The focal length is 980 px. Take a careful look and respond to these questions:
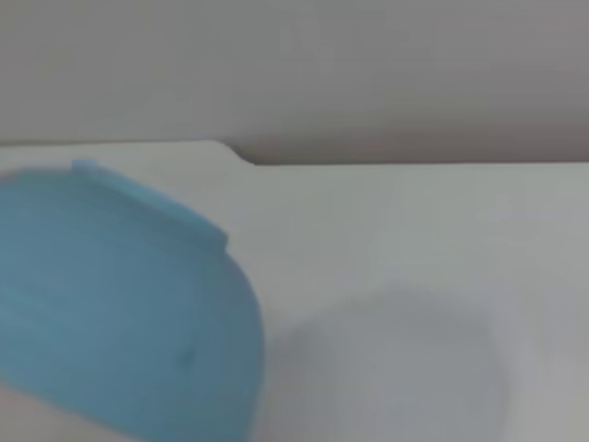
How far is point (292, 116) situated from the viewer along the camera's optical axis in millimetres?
636

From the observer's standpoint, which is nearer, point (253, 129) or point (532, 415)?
point (532, 415)

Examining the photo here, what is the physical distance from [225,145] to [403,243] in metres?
0.181

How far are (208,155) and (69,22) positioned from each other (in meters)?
0.131

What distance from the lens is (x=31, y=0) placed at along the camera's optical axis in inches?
24.23

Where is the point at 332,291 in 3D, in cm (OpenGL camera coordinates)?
(2.1, -3.9, -55.1)

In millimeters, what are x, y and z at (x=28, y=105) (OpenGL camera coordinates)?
(-194, 85, -719)

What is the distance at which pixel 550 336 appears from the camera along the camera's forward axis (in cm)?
47.8

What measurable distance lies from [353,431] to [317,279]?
0.103 meters

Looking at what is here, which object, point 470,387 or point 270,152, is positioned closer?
point 470,387

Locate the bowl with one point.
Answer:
(87,309)

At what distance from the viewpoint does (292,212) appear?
60.7cm

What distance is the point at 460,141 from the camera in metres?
0.607

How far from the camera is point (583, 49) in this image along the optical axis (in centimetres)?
52.0

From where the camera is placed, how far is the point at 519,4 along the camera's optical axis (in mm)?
506

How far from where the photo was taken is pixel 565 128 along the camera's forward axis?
1.877 feet

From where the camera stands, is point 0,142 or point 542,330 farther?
point 0,142

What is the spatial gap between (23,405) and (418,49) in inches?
12.22
